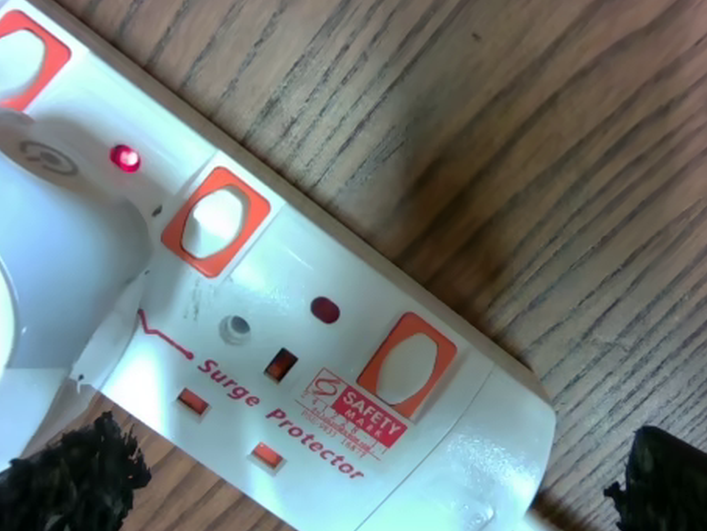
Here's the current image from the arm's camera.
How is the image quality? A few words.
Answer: Slightly soft, with bright glare
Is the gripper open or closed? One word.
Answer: Open
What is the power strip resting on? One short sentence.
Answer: The power strip is on a brown wood-grain surface.
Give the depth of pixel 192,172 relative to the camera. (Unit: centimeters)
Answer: 11.5
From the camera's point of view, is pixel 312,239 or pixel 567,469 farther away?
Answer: pixel 567,469
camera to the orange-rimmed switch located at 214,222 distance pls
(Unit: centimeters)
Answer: 11.5
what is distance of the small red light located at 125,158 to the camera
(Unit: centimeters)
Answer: 11.3
